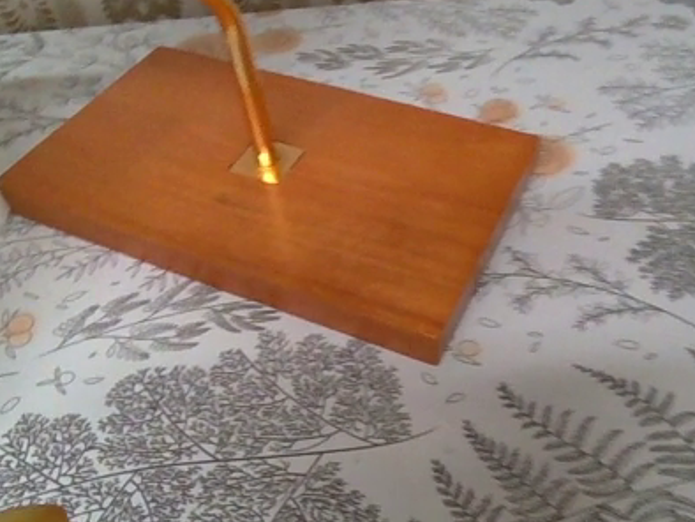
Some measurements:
- distance between the spot at <318, 517> and the wooden board at pixel <283, 194> (meters): 0.133
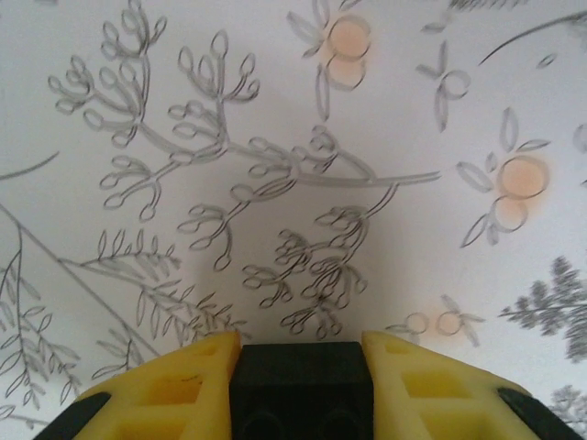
- distance between the spot at <158, 182> and the spot at <424, 417> (meters): 0.080
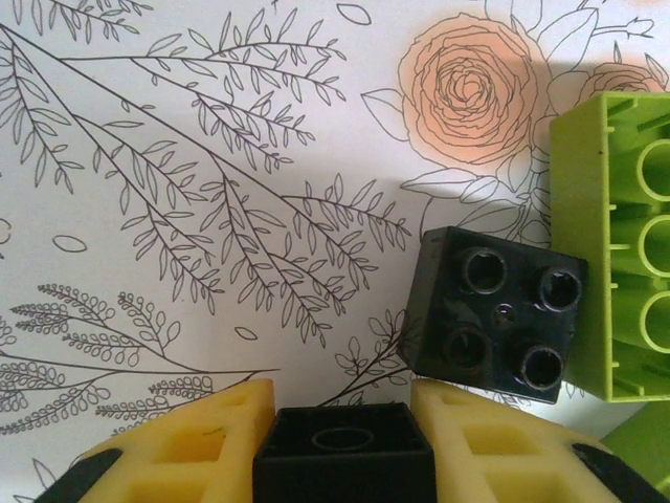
- distance between the green brick at pixel <618, 246> and the black brick at pixel <344, 454> (meters): 0.072
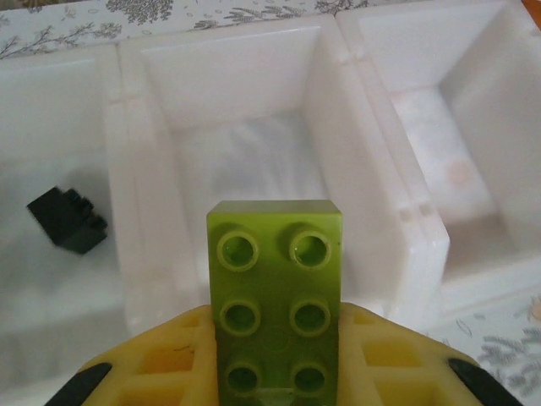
- distance between the spot at <154, 38> and the green lego at pixel <275, 288> (meters): 0.158
